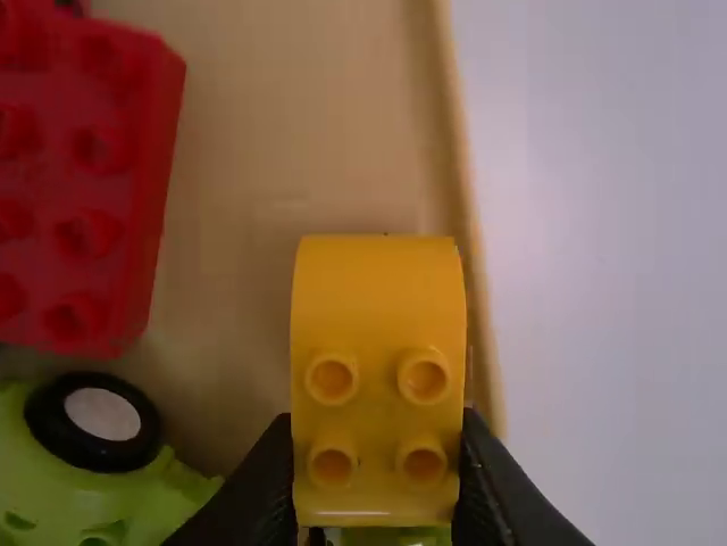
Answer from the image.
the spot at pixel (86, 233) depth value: 0.087m
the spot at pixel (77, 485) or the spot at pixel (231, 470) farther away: the spot at pixel (231, 470)
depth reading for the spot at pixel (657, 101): 0.119m
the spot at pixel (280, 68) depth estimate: 0.104m
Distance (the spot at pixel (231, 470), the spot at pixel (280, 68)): 0.107m
